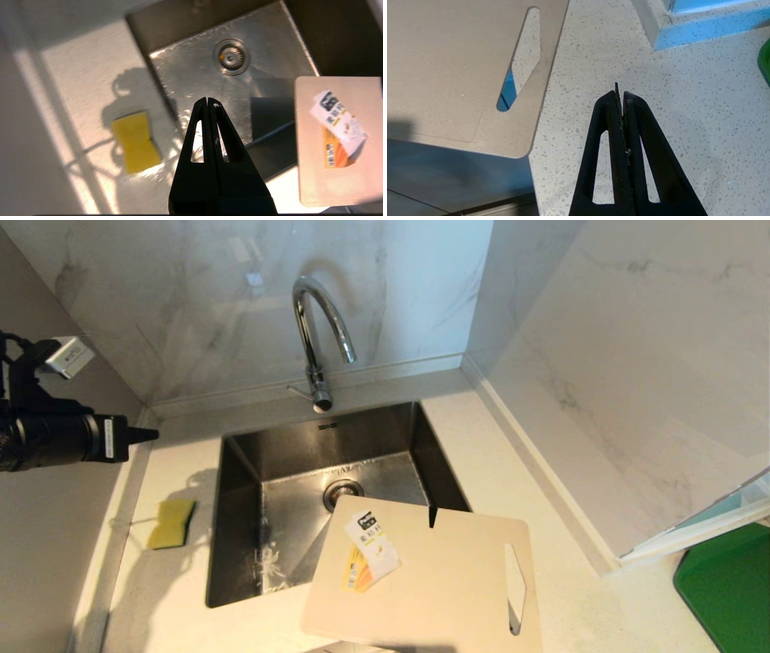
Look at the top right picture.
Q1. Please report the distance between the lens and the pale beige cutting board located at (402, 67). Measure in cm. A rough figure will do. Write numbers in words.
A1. thirty-nine centimetres

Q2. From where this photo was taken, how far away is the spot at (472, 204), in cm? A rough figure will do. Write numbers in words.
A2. one hundred five centimetres

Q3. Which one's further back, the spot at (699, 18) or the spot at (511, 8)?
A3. the spot at (511, 8)

